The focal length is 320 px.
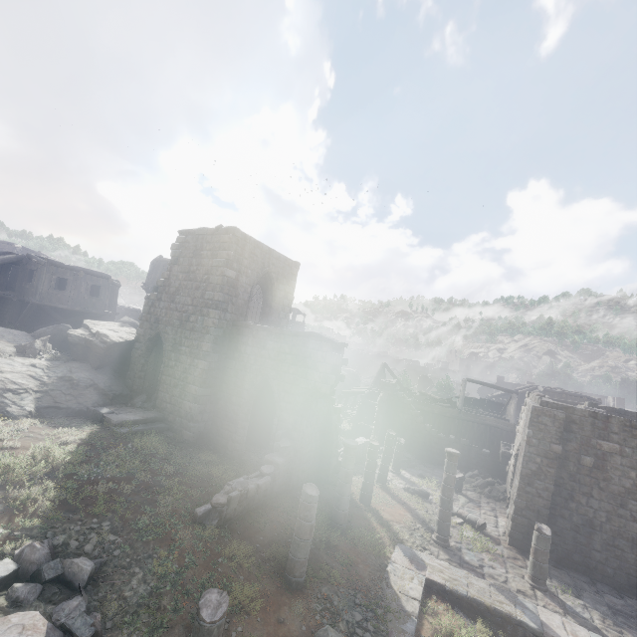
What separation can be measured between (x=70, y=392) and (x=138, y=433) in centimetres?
495

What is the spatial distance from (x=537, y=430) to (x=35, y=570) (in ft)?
58.8

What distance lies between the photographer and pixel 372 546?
38.7 ft

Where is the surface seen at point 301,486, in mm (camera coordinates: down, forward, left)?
(7610, 14453, 790)

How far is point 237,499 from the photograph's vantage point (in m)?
10.2

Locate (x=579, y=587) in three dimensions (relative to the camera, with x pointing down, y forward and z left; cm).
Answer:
(1065, 1259, -1033)

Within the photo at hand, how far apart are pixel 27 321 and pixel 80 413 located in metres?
13.5

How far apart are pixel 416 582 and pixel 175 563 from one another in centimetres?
780

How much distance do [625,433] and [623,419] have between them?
580mm

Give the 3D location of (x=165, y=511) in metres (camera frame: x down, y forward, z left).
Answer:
(5.80, 9.59, 4.60)

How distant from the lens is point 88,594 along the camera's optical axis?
689 centimetres

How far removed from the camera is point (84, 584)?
6941mm

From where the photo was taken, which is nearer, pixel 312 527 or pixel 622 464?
pixel 312 527

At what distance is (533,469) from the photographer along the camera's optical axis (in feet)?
47.8

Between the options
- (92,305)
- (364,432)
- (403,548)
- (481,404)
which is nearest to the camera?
(403,548)

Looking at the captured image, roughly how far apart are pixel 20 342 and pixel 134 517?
1449 centimetres

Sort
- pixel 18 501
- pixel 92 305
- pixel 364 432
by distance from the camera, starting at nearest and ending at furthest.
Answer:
1. pixel 18 501
2. pixel 92 305
3. pixel 364 432

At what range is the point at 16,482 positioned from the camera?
845cm

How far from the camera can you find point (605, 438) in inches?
549

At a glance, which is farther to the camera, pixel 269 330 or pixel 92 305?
pixel 92 305

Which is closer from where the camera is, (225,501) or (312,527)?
(312,527)

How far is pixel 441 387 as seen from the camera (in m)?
56.8

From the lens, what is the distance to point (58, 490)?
348 inches
